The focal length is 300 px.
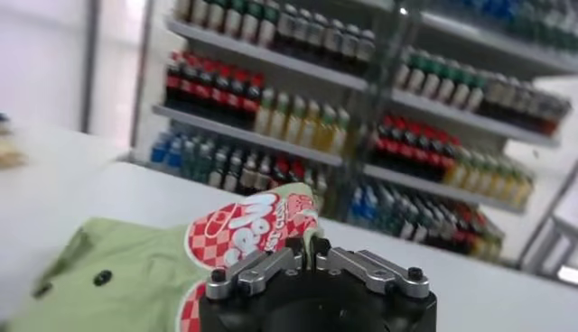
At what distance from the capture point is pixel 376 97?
1.227 metres

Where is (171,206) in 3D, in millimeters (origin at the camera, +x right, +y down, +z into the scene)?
(-193, 58, 486)

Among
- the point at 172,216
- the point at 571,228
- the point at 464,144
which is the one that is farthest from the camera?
the point at 464,144

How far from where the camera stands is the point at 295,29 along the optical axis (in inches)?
50.30

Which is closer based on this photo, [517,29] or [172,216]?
[172,216]

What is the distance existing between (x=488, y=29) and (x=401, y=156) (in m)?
0.675

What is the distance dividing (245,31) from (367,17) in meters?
0.598

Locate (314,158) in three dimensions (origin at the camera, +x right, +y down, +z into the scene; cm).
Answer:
(11.9, -5.8, 138.9)

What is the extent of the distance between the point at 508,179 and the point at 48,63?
273.6 cm

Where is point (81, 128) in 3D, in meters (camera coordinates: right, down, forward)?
(-1.415, -0.288, 2.014)

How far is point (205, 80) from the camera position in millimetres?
1313

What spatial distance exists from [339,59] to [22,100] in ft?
6.707

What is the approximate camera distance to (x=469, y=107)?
1383 mm

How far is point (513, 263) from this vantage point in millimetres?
1501

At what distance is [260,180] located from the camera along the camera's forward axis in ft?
4.726

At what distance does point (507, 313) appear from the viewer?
482 millimetres

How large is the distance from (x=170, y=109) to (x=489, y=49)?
150.4 centimetres

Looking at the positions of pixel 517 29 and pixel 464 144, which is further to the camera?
pixel 464 144

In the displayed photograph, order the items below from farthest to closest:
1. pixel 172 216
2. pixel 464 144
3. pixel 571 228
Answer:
pixel 464 144
pixel 571 228
pixel 172 216

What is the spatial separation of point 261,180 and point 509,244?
1.347m

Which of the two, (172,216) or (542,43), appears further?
(542,43)

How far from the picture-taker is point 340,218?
1418 millimetres

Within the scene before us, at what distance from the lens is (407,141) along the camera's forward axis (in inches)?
55.71
